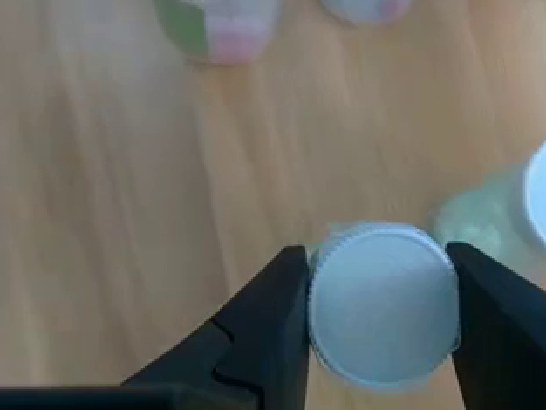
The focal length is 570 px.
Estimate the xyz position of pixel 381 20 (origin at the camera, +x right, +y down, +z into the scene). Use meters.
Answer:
(0.033, -0.057, 0.168)

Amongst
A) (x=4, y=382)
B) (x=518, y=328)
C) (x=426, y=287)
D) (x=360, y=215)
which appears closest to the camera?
(x=518, y=328)

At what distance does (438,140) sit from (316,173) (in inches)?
1.52

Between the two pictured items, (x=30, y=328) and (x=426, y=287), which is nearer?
(x=426, y=287)

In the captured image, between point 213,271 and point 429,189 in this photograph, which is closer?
point 429,189

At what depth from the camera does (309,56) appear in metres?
0.167

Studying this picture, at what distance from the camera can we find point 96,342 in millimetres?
196

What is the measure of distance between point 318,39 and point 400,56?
26 mm

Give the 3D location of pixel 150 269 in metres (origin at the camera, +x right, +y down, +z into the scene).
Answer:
(-0.041, 0.022, 0.201)

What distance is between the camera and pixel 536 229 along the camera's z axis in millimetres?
100

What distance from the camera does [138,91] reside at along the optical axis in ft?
0.687

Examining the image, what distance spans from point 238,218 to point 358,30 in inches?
2.68

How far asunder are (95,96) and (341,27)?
0.094 metres

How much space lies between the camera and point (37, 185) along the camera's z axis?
0.202 m

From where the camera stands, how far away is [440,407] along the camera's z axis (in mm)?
156

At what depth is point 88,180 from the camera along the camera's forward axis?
0.669ft

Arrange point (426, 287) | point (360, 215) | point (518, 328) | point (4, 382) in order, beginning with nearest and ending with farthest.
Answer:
point (518, 328) < point (426, 287) < point (360, 215) < point (4, 382)

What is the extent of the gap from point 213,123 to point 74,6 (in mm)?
91

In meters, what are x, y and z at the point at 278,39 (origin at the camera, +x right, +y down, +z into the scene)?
(0.002, -0.050, 0.167)

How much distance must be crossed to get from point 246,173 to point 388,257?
0.076 meters

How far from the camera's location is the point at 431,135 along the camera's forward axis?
16.6cm

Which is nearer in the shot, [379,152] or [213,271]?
[379,152]

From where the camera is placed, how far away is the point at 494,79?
0.169 meters
